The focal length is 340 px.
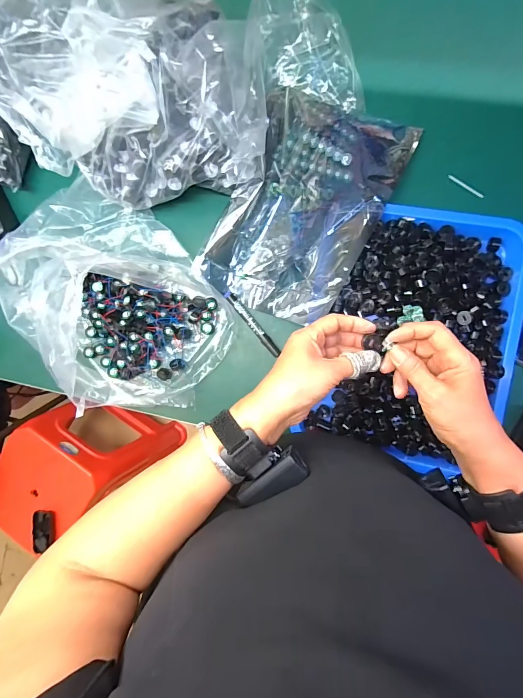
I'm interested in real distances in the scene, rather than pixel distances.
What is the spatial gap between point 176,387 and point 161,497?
0.314 metres

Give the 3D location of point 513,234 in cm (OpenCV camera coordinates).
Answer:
(36.7, -16.6, 49.0)

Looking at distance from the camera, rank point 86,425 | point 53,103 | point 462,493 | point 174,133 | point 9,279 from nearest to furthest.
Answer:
point 462,493 < point 53,103 < point 174,133 < point 9,279 < point 86,425

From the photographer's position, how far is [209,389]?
56.2cm

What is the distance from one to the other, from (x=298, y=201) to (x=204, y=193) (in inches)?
6.72

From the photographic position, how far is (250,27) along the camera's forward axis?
0.473m

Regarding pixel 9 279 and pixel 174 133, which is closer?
pixel 174 133

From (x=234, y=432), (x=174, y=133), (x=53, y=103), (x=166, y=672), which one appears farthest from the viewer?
(x=174, y=133)

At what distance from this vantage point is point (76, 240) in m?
0.578

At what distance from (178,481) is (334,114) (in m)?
0.531

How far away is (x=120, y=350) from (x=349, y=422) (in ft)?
1.295

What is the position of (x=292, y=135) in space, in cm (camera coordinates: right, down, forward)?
(4.7, -32.1, 50.7)

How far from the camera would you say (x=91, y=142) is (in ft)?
1.444

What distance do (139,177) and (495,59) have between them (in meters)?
0.642

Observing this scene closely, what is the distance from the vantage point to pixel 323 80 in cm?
53.2

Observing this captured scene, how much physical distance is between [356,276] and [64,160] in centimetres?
42.5

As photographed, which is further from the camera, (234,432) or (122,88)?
(122,88)

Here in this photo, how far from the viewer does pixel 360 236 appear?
484 mm

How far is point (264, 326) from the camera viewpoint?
552 mm

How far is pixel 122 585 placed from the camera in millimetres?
240

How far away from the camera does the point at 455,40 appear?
1.894 feet

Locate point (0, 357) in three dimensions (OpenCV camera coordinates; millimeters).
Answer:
(-530, 18, 684)

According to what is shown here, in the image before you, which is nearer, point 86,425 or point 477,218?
point 477,218
